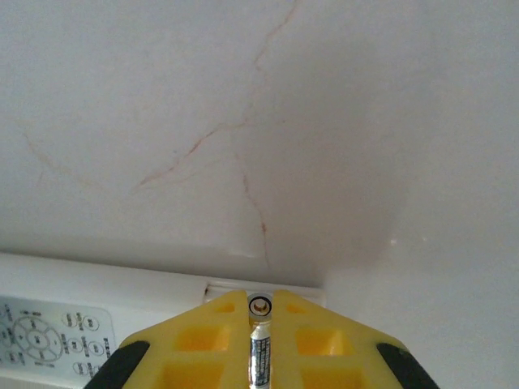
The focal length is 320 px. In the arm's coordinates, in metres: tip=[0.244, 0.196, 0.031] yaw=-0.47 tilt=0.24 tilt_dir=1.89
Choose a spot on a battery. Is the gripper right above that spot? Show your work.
Battery: pixel (260, 301)
Spot straight below the gripper: (270, 277)
Gap right in the picture ≈ 0.000 m
Gap up in the picture ≈ 0.006 m (measured parallel to the ground, though from here the point appears below the landing spot)
Picture right, in the arm's axes = (cos(yaw), sin(yaw)) = (cos(-0.47), sin(-0.47)) = (0.892, -0.453)
Picture up, in the arm's axes = (-sin(yaw), cos(yaw)) = (0.453, 0.892)
Move = gap right × picture right + gap up × picture up = 0.000 × (0.892, -0.453) + 0.006 × (0.453, 0.892) = (0.003, 0.005) m
Goal = tip + move = (0.244, 0.196) + (0.003, 0.005) = (0.247, 0.201) m
Distance to move = √(0.003² + 0.005²) = 0.006 m
Lined up (within 0.02 m)? 0.006 < 0.02, so yes
